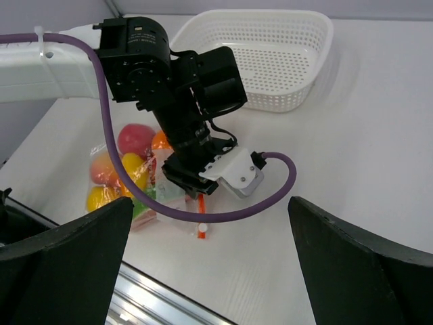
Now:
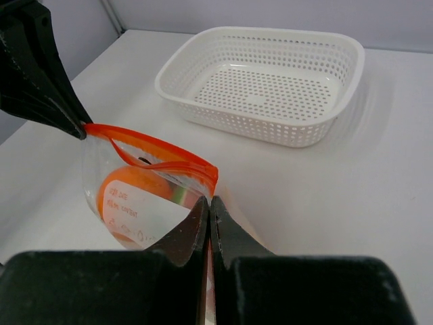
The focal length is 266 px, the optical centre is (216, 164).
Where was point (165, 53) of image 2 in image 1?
hidden
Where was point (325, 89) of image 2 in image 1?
[305, 60]
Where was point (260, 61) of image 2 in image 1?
[249, 39]
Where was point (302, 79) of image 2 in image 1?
[285, 52]
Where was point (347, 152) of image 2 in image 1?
[322, 113]
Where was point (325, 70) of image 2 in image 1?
[304, 43]
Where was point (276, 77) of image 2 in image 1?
[263, 52]
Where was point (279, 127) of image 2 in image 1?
[264, 97]
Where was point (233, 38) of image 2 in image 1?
[223, 20]
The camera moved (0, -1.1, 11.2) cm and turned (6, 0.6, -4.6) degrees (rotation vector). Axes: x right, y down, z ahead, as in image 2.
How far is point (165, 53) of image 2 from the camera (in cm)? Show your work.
Same point in image 1: hidden, so can't triangulate
Depth ~ 73.1 cm
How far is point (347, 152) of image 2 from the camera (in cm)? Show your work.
Same point in image 1: (322, 113)
Lens distortion: small
Corrected for the turn = (322, 113) rotated by (-6, -0.6, 4.6) degrees = (320, 150)
Disparity in x = 320 - 347 = -27 px
Pixels from centre = 320 - 216 = 104 px
Depth = (focal length * move right - pixels from centre * move ahead) / disparity = (266 * 0 - 104 * 11.2) / (-27) = (0 - 1164.8) / (-27) = -1164.8 / (-27) = 43.1 cm
